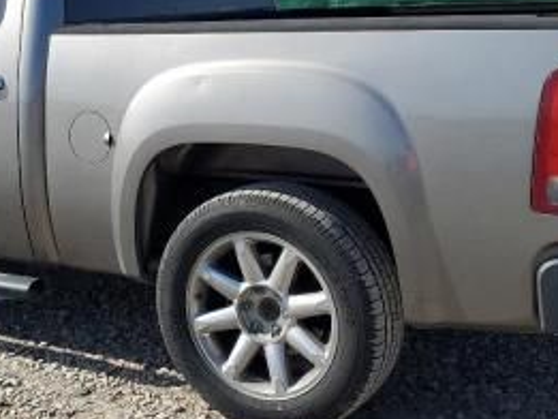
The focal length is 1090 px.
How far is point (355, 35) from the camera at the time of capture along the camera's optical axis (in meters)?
3.45

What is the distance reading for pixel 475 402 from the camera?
415 centimetres

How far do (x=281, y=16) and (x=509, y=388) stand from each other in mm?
1888

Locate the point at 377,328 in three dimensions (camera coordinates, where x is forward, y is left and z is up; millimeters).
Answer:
(3563, -313, -381)

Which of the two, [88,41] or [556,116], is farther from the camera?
[88,41]

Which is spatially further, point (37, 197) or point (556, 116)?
point (37, 197)

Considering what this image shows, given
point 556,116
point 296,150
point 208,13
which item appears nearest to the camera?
point 556,116

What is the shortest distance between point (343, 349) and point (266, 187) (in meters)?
0.61

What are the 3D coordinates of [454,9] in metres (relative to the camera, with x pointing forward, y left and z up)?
(4.67, -0.74, 0.85)

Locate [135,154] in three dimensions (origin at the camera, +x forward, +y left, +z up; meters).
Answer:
(3.85, 0.51, 0.19)

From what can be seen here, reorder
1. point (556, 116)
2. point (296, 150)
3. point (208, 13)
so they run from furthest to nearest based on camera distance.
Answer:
1. point (208, 13)
2. point (296, 150)
3. point (556, 116)

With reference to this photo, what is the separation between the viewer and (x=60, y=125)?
4014 mm

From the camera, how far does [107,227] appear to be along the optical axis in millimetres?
4041

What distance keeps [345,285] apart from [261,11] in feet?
6.76

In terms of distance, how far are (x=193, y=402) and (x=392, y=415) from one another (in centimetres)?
73

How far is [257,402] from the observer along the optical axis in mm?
3781

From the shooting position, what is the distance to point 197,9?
492cm

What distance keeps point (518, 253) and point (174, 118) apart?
1.22 m

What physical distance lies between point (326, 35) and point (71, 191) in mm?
1197

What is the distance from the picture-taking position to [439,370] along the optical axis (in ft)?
14.5

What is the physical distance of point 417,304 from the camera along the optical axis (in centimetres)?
356

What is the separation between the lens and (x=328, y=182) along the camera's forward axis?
3.80 m

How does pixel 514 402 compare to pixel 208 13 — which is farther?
pixel 208 13
